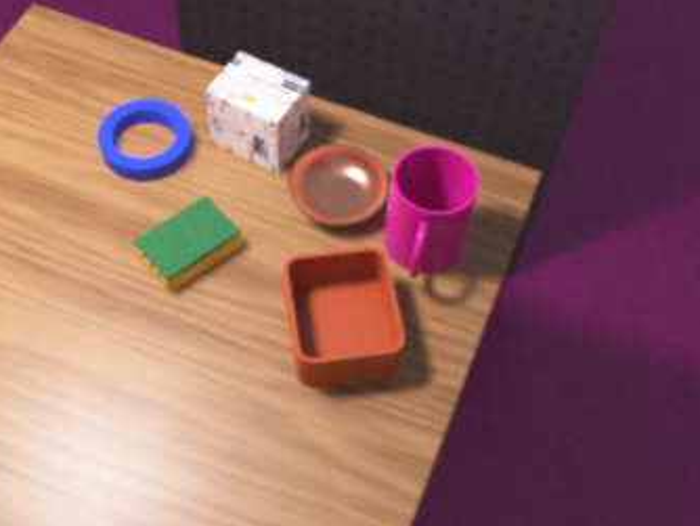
1. Please report the distance between the lens and the mug at 430,189. Answer in inches.
41.5 inches
2. Depth check: is the spot at 89,91 in front of the sponge at 187,244 from the camera's point of view? (Y/N)
N
3. What's the straight distance from the sponge at 187,244 over to the bowl at 338,185 in inches?
7.9 inches
4. Guess how far the bowl at 338,185 is from the lens. Answer in inches.
43.3 inches
5. Need depth of the spot at 309,170 from the camera. Answer in inches.
43.2 inches
